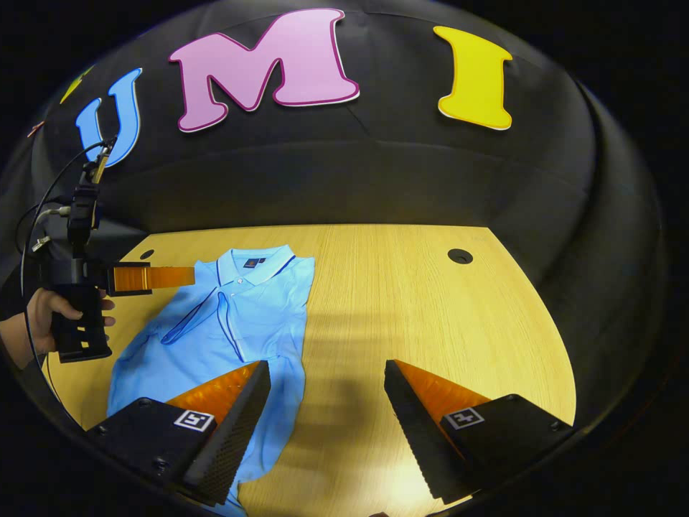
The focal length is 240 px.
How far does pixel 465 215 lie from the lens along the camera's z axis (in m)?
0.497

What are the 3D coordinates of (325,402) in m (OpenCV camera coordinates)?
(-0.017, 0.178, 0.206)

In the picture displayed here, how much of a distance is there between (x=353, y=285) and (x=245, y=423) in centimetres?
29.2

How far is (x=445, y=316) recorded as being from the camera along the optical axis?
0.292 m

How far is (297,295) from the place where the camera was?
1.160ft

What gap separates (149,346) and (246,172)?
425mm

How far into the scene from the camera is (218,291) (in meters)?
0.368

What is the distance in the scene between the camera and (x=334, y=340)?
270mm

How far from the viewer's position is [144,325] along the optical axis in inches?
10.95

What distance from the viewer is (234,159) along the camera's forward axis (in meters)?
0.395

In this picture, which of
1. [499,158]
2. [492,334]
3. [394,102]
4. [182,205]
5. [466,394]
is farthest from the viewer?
[182,205]

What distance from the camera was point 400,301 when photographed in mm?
323

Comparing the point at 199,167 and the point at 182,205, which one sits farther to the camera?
the point at 182,205

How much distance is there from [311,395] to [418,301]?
205 millimetres

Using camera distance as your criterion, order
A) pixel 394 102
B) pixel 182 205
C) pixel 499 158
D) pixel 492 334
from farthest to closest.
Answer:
pixel 182 205
pixel 499 158
pixel 394 102
pixel 492 334

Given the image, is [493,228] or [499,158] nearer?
[499,158]

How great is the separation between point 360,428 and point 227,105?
1.910 ft

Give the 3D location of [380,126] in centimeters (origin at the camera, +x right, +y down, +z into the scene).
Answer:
(7.1, -26.9, 34.9)

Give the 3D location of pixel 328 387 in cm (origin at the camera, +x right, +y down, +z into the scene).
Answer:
(-1.5, 16.4, 22.1)

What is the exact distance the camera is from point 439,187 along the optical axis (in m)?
0.446

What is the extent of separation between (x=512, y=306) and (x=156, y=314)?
626 mm

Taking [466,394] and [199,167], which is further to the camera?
[199,167]

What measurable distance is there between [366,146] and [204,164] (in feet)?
1.128
